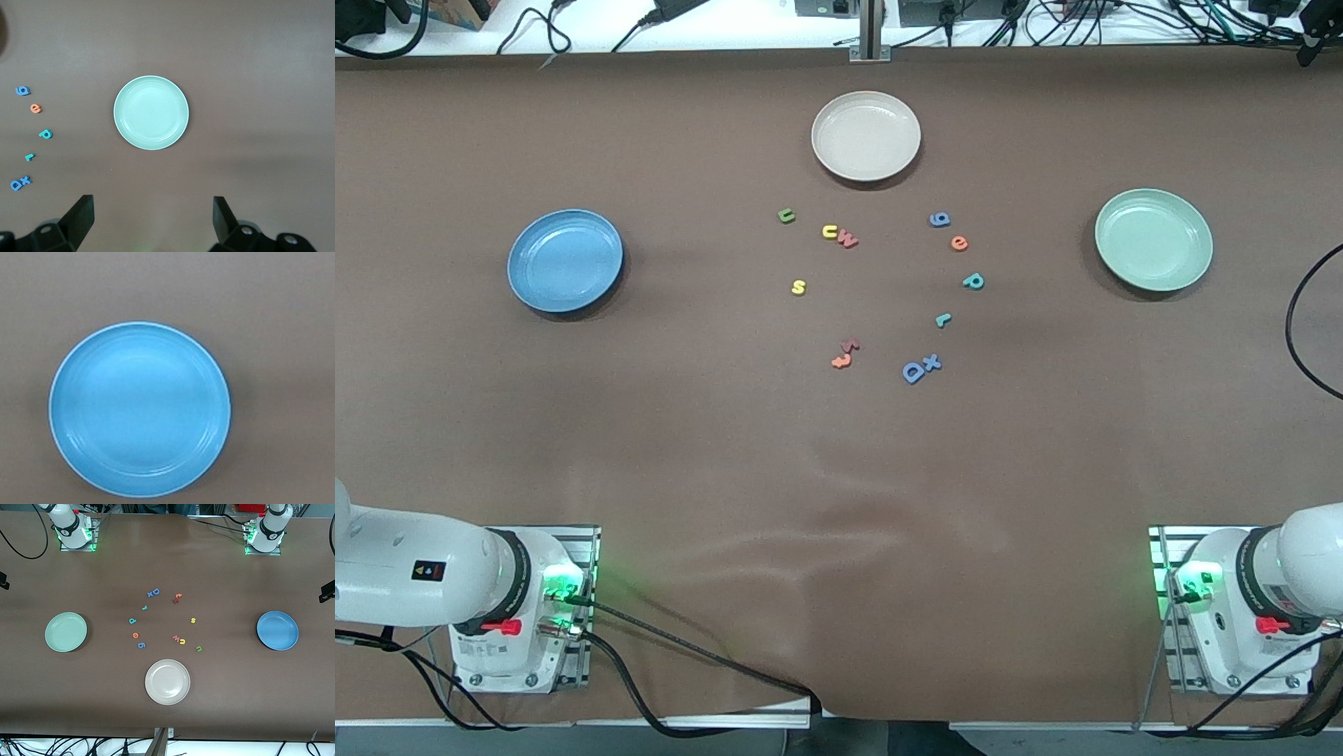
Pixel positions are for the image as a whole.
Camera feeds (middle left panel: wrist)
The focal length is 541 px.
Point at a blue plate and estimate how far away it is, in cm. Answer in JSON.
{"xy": [140, 411], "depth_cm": 60.9}
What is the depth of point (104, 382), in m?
0.60
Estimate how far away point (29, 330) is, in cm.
59.5
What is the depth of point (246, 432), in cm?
62.3
